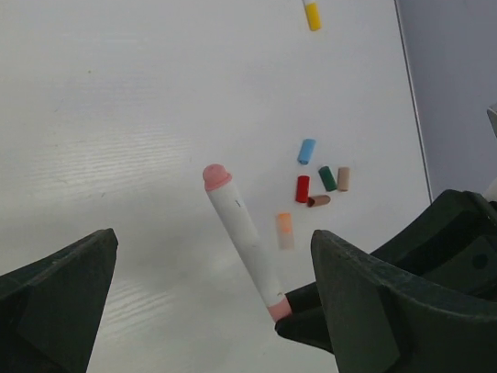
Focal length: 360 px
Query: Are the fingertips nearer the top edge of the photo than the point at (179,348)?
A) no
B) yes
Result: B
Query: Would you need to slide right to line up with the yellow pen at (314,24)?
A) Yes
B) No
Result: A
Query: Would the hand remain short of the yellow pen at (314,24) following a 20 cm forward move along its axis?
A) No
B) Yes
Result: B
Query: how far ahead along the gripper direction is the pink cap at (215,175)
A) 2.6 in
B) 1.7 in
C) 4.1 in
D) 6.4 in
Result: B
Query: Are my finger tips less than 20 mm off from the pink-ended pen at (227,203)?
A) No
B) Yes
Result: A
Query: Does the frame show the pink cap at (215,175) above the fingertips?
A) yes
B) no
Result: A
